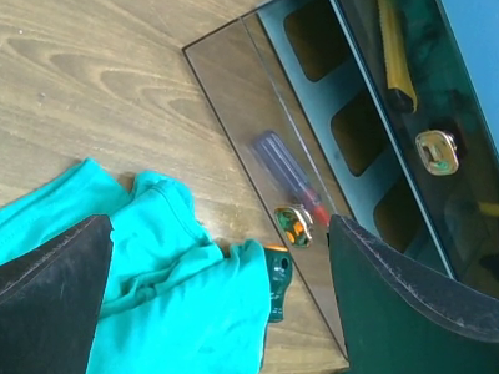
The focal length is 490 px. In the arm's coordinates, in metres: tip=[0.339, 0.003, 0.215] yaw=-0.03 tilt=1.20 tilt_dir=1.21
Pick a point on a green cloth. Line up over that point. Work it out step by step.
Green cloth: pixel (182, 319)
Spot straight below the gripper: (24, 245)
Gap right in the image: about 0.079 m
Gap up in the image: about -0.045 m
Image right, in the arm's axes = (cos(yaw), sin(yaw)) = (cos(-0.03), sin(-0.03)) = (1.000, -0.030)
Image up, in the arm's axes = (-sin(yaw), cos(yaw)) = (0.030, 1.000)
Move = gap right * image right + gap up * image up = 0.079 * (1.000, -0.030) + (-0.045) * (0.030, 1.000) = (0.078, -0.047) m
Goal = tip + move = (0.339, 0.003) + (0.078, -0.047) = (0.417, -0.044) m
Length of the move = sqrt(0.078^2 + (-0.047)^2) = 0.091 m
Lined up to begin with (within 0.02 m)? 0.091 >= 0.02, so no
